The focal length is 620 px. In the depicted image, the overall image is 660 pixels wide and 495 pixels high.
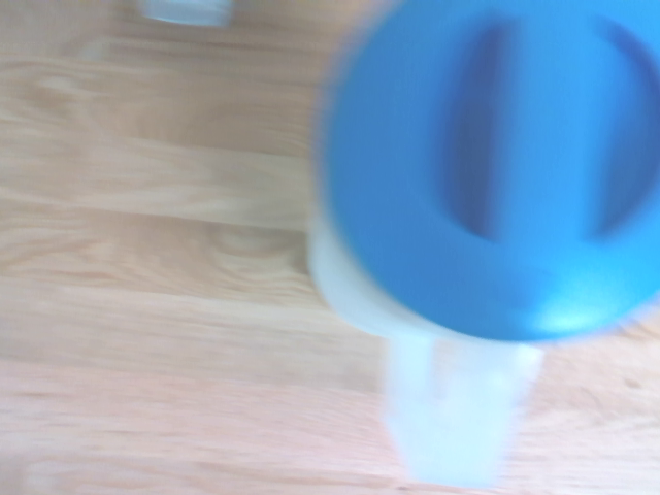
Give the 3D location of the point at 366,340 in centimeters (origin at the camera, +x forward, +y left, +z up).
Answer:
(41.4, -2.3, -6.6)

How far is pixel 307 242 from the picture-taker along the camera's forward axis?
1.379 feet

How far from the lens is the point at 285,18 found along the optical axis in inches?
17.36

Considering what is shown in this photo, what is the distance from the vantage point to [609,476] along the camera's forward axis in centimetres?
41.3

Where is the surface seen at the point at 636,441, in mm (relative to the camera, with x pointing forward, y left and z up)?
(417, -202, -132)

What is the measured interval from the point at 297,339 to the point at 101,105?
20.5 centimetres

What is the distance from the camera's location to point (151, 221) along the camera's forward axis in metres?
0.415

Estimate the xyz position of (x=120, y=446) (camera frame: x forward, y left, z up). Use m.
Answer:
(0.396, 0.132, -0.128)

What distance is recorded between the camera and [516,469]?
0.410 m

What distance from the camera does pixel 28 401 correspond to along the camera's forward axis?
15.55 inches

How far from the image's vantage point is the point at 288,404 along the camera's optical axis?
0.405 m

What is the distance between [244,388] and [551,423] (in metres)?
0.202

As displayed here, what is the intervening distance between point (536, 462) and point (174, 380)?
241mm

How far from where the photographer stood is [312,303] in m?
0.415

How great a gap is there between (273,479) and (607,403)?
0.738 ft

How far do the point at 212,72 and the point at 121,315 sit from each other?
175 mm

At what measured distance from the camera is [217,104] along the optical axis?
430 millimetres

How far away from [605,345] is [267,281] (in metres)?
0.231
